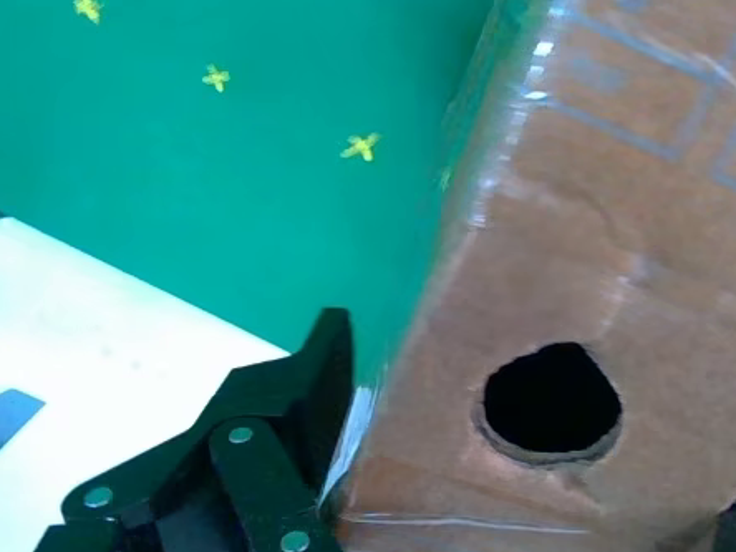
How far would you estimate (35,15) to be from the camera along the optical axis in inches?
13.52

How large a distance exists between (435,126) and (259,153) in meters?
0.085

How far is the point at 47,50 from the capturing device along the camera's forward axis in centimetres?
35.1

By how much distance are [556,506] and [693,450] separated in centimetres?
2.1

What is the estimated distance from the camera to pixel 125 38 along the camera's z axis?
33.9 cm

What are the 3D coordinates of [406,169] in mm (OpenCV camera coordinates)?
(19, -49, 336)

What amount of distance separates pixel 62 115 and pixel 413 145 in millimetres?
170

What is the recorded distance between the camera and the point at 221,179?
1.191 ft

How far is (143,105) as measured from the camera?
0.353 metres

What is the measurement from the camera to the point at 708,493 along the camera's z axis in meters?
0.092

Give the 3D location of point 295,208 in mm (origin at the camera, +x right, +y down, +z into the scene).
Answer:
(-34, -33, 360)

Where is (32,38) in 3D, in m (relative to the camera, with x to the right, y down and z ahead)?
(-0.149, -0.106, 0.350)

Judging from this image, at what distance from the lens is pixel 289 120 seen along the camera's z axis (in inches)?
13.31

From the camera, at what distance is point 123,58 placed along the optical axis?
0.344 meters

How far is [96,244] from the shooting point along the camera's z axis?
1.315ft
